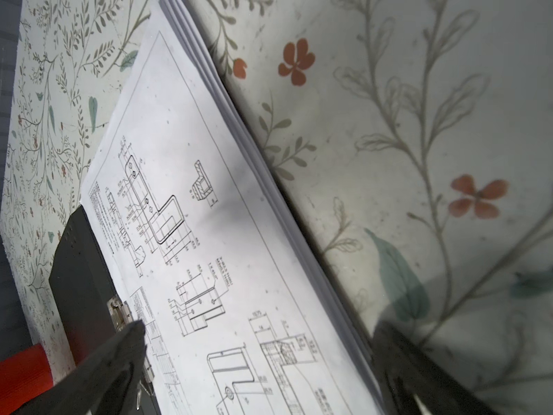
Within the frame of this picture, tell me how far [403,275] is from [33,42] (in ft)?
1.429

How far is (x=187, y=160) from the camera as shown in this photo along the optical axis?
0.443 feet

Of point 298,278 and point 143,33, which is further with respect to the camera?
point 143,33

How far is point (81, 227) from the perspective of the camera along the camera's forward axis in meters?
0.242

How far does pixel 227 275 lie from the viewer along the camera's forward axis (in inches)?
5.24

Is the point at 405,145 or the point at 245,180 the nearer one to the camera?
the point at 405,145

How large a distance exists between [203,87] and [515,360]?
159 millimetres

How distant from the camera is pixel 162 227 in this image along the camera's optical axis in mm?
158

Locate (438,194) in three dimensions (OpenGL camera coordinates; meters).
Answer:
(0.053, 0.004, -0.081)

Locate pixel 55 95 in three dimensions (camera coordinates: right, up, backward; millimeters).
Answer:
(-252, 119, -245)

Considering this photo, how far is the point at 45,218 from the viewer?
0.341 metres

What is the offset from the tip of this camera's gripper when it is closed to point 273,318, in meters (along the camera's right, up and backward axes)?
(0.006, -0.005, -0.026)

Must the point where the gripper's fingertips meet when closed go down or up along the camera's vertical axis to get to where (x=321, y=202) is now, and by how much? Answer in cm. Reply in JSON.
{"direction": "up", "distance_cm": 5.1}

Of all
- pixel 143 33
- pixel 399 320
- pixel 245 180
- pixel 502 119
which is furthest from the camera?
pixel 143 33

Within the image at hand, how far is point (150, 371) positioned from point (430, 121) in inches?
10.37

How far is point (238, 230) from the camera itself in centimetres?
12.4

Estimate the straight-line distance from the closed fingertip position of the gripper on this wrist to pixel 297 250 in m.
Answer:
0.037

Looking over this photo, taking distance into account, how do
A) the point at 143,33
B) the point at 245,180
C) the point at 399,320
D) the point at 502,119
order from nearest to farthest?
1. the point at 502,119
2. the point at 399,320
3. the point at 245,180
4. the point at 143,33

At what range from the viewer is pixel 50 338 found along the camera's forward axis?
0.442 meters

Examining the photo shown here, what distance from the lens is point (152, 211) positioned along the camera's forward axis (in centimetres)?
16.2

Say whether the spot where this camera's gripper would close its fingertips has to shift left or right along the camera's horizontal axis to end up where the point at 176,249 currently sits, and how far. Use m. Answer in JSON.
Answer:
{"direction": "left", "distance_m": 0.060}

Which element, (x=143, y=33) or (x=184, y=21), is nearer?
(x=184, y=21)

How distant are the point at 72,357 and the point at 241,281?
445 millimetres

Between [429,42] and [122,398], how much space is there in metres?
0.149

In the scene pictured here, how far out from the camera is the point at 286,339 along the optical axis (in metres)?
0.119

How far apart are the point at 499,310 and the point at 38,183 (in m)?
0.511

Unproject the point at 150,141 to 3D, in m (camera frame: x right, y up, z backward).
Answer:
(-0.085, 0.041, -0.151)
